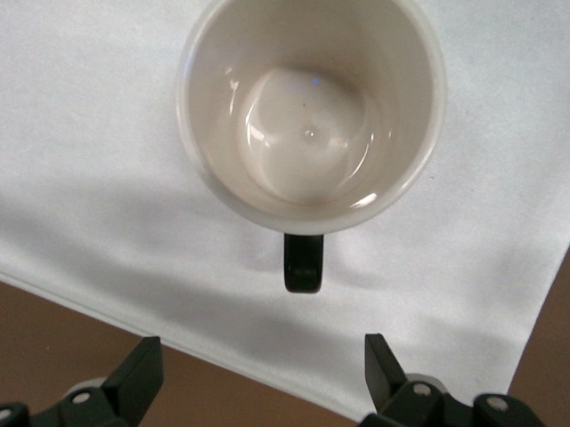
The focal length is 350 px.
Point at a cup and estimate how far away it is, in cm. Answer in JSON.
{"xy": [312, 100], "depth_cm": 20.1}
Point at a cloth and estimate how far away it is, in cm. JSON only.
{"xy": [116, 233], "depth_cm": 21.2}
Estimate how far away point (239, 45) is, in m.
0.159
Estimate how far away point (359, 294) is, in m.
0.206
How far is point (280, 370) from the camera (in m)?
0.209
